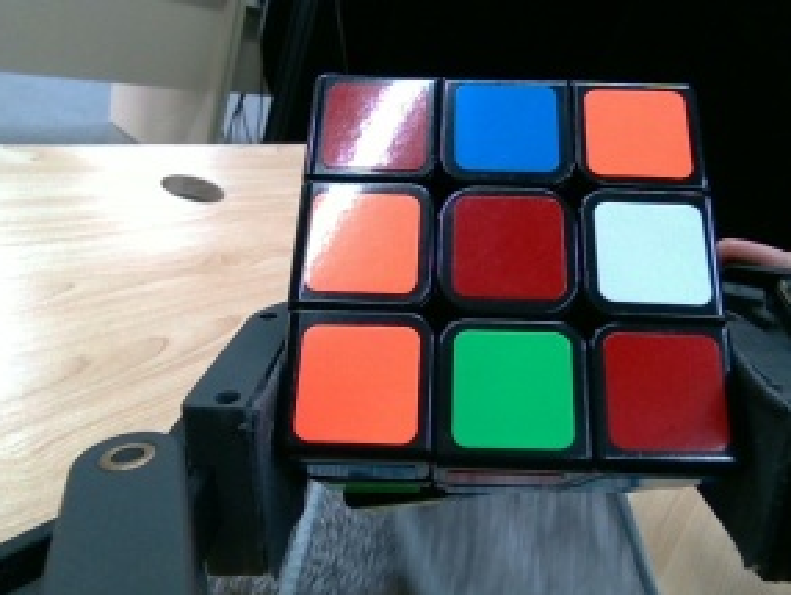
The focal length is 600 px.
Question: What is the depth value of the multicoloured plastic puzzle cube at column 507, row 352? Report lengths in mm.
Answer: 87

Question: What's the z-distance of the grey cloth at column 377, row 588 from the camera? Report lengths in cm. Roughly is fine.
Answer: 23

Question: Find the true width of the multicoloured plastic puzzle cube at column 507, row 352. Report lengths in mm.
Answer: 64

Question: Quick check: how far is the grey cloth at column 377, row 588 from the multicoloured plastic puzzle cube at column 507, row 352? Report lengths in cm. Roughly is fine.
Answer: 17

